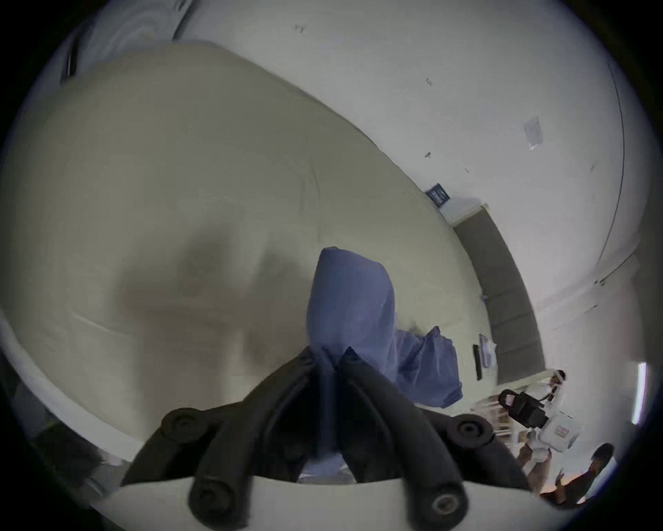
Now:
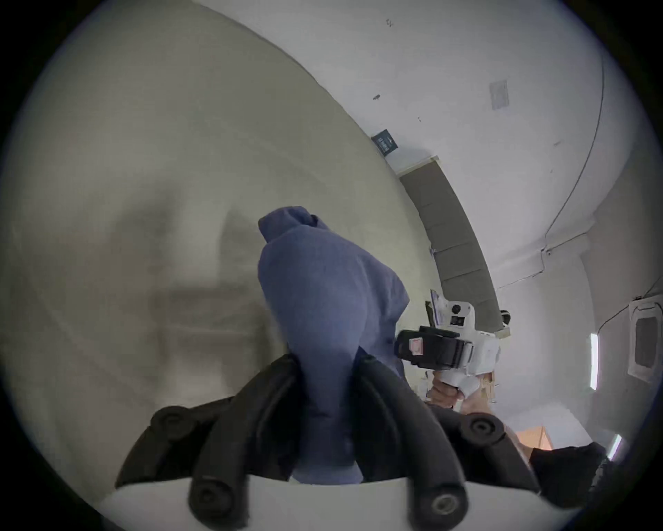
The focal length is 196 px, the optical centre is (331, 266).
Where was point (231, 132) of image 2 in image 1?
[335, 227]
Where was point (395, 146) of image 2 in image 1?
[447, 198]
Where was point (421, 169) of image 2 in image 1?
[472, 217]
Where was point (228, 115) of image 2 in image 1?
[331, 213]
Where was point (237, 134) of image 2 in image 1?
[339, 228]
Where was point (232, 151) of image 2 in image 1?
[339, 243]
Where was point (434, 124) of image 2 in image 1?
[480, 172]
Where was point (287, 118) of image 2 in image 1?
[363, 203]
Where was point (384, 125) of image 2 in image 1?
[436, 179]
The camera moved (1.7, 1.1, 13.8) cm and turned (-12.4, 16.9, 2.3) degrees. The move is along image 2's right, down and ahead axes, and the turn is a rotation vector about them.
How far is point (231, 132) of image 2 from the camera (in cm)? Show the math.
In image 1: (335, 227)
Lens distortion: too large to triangulate
Depth by eye ≈ 16.1 cm
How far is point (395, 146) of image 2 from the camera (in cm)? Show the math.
In image 1: (447, 198)
Lens distortion: too large to triangulate
Depth by eye ≈ 108.2 cm
